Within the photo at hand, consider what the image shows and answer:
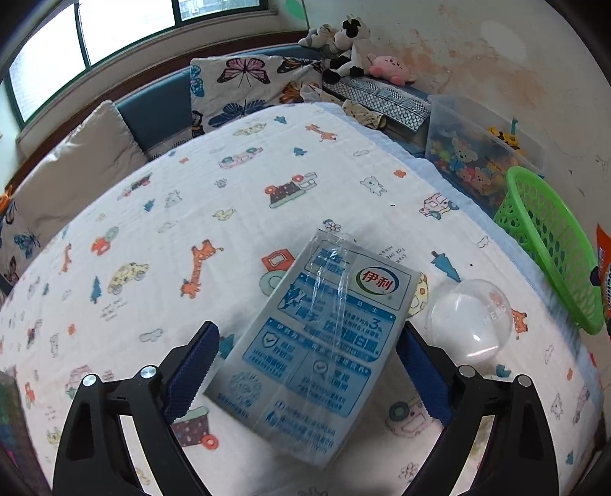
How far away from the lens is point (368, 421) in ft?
0.36

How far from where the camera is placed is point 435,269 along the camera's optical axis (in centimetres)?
16.0

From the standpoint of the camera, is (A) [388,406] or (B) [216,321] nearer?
(A) [388,406]

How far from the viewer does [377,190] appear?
0.684 feet

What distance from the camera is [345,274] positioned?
0.12m

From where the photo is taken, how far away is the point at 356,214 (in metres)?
0.19

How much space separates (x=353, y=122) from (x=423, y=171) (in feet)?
0.45

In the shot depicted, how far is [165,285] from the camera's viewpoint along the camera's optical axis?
6.37 inches

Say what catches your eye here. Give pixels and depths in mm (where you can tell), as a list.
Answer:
- patterned bed cover [191,183]: 230 mm
- milk carton [325,343]: 97 mm
- clear dome lid [472,321]

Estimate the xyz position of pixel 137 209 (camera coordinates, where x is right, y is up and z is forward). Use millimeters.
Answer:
(-191, 57, 215)

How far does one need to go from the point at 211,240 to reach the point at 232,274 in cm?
4.0

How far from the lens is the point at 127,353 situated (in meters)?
0.13

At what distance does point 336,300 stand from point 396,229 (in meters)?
0.10

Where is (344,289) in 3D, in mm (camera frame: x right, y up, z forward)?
(19, -14, 111)

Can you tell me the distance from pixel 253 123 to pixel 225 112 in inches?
24.21

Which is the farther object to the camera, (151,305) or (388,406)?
(151,305)

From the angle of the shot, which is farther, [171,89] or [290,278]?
[171,89]

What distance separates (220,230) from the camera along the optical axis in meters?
0.19
